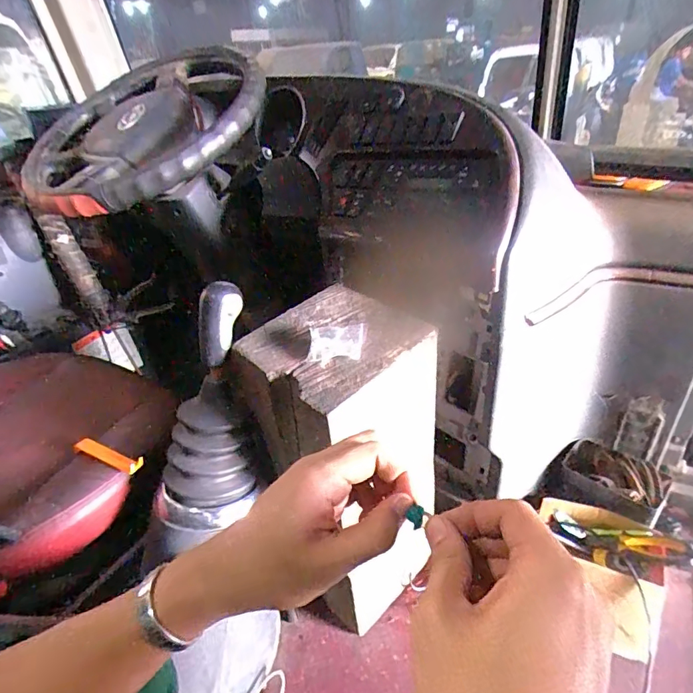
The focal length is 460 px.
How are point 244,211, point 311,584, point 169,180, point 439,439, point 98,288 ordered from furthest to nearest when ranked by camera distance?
point 98,288 → point 244,211 → point 439,439 → point 169,180 → point 311,584

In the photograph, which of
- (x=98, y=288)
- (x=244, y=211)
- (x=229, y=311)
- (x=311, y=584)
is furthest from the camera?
(x=98, y=288)

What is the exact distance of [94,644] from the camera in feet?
0.912

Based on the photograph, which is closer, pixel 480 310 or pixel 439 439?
pixel 480 310

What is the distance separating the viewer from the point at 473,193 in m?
0.646

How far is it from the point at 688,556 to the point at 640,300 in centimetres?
42.3

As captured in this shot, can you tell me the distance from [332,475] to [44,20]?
1.722 meters

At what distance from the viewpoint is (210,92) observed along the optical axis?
1.109 meters

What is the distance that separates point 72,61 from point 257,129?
863mm

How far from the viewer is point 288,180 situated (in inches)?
37.10

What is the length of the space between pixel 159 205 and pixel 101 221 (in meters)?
0.221

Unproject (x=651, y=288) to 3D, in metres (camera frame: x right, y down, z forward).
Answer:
(0.492, -0.094, 0.743)

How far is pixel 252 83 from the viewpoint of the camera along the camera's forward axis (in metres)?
0.783

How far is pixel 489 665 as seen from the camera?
17.7 centimetres

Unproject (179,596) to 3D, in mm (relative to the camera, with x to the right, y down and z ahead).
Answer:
(-98, 146, 270)

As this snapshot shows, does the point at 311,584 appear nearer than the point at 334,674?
Yes

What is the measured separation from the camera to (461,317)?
68.7cm

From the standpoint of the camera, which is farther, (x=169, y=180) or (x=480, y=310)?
(x=169, y=180)

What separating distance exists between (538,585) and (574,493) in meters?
0.775

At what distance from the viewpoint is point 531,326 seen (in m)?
0.661

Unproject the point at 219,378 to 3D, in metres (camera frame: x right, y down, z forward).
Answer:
(-0.170, 0.043, 0.617)

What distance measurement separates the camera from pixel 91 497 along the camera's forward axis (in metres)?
0.623

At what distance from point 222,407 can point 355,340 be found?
203mm
